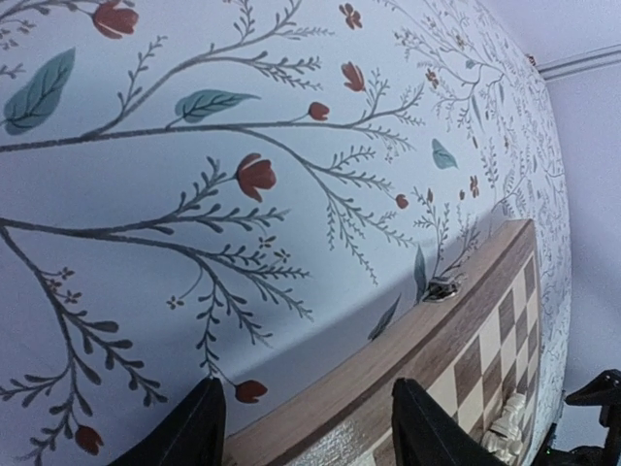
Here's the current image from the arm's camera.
Q1. What's nearer the camera in this picture, the point at (168,152) or the point at (567,188)?
A1. point at (168,152)

Q2. What's nearer the camera in this picture, the point at (427,449) or the point at (260,192)?
A2. point at (427,449)

Q3. What's nearer the camera in this picture, the point at (565,299) or the point at (379,296)?
A3. point at (379,296)

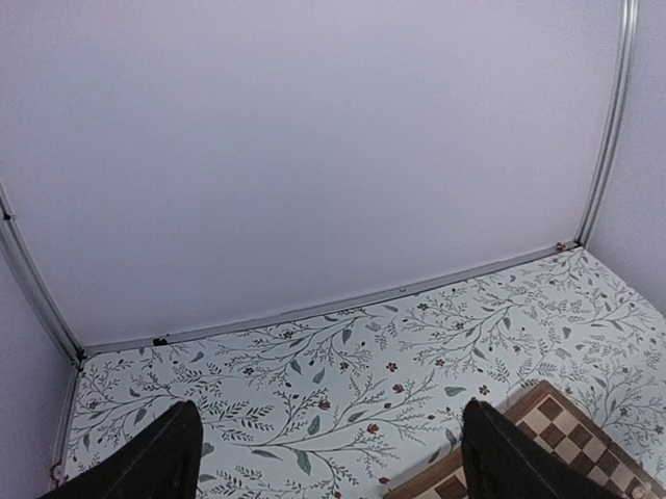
Q4. What's nearer the camera in this picture, the point at (476,80) or the point at (100,85)?
A4. point at (100,85)

Q5. What's nearer the camera in this picture, the point at (123,357) or the point at (328,81)?
A5. point at (328,81)

Q6. What's nearer the camera in this picture, the point at (389,188) or the point at (486,220)?
A6. point at (389,188)

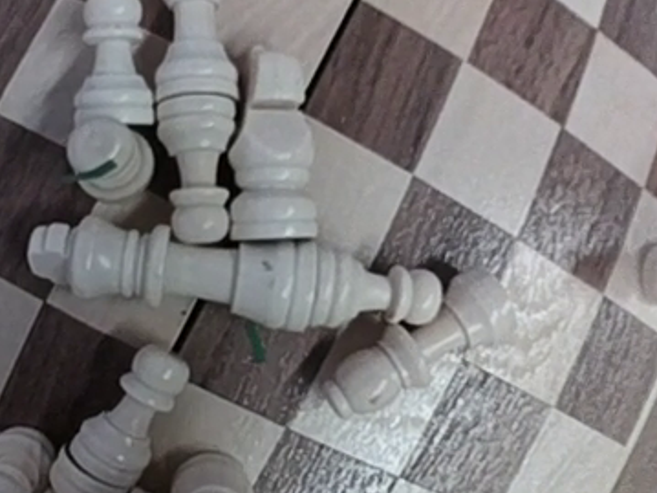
Q7. What's nearer the camera in this picture, the point at (643,444) or the point at (317,70)?
A7. point at (317,70)

